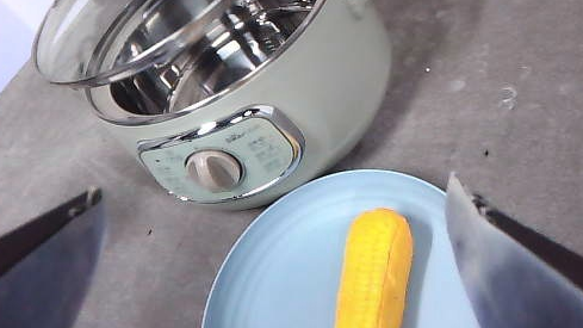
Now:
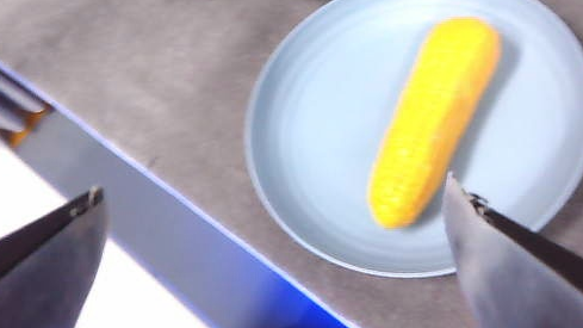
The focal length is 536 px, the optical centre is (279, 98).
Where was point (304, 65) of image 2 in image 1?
[247, 282]
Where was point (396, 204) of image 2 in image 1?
out of view
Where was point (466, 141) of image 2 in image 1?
[410, 327]
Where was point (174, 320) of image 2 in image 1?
out of view
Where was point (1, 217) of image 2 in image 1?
out of view
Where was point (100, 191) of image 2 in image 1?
on the gripper
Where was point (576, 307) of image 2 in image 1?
on the gripper
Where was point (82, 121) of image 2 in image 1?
out of view
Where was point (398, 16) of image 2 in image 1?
[322, 216]
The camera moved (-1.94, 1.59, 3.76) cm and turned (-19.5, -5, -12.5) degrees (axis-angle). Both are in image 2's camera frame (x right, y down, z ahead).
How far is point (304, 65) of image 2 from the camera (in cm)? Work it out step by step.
Match in image 1: (247, 282)
Lens distortion: small
Without the rotation = (247, 282) rotated by (19.5, 5, 12.5) degrees = (277, 88)
Disparity in x = 277 - 304 = -27 px
Pixels from centre = 277 - 279 = -2 px
Depth = (focal length * move right - pixels from centre * move ahead) / disparity = (536 * (-1.94) - (-2) * 3.76) / (-27) = (-1039.84 - (-7.52)) / (-27) = -1032.32 / (-27) = 38.2 cm
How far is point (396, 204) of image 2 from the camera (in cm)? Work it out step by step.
Match in image 1: out of view, so can't triangulate
Estimated depth ≈ 27.9 cm
